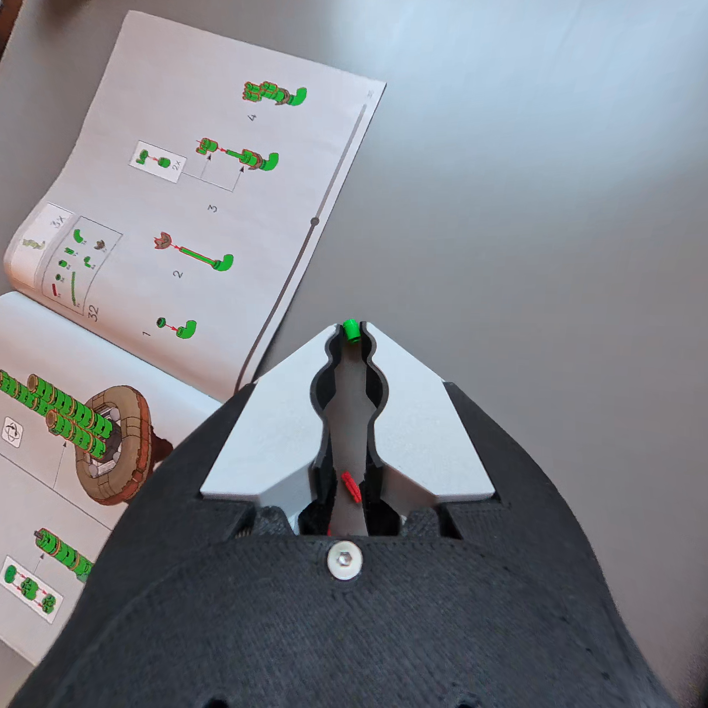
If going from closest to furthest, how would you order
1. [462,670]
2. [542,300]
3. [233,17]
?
1. [462,670]
2. [542,300]
3. [233,17]

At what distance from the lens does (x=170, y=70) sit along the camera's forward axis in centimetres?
18.1

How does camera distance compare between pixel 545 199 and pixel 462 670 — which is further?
pixel 545 199

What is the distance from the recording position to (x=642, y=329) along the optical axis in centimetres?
13.5

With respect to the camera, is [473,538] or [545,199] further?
[545,199]

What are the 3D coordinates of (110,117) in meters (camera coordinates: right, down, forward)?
(-0.153, -0.148, 0.186)

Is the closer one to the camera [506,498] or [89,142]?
[506,498]

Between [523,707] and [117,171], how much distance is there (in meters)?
0.272

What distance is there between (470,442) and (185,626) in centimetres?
6.5

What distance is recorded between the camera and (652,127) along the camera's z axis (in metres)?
0.137

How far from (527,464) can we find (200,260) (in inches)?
7.14

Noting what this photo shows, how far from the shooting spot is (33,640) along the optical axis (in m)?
0.179

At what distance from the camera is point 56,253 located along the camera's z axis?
178 mm

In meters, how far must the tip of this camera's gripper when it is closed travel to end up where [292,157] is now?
0.102

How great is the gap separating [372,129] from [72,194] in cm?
18.9

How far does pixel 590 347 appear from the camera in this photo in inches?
5.43

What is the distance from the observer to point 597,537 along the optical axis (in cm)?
13.4

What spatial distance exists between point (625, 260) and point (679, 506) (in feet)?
0.363

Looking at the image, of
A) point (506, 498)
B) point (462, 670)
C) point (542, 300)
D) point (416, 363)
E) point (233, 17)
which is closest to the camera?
point (462, 670)

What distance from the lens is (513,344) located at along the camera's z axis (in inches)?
5.65

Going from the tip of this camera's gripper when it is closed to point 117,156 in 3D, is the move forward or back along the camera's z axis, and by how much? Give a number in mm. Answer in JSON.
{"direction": "forward", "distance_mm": 31}

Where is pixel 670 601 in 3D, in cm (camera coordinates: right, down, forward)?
(13.6, 10.6, 12.8)

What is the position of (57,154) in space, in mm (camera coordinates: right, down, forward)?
(-191, -129, 192)

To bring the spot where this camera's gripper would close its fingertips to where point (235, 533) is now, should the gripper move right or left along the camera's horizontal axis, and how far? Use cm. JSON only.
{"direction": "left", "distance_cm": 2.3}

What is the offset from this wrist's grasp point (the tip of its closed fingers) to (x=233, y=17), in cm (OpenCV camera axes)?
(-7.0, -18.4, 2.2)

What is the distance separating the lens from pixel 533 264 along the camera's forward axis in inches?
5.66
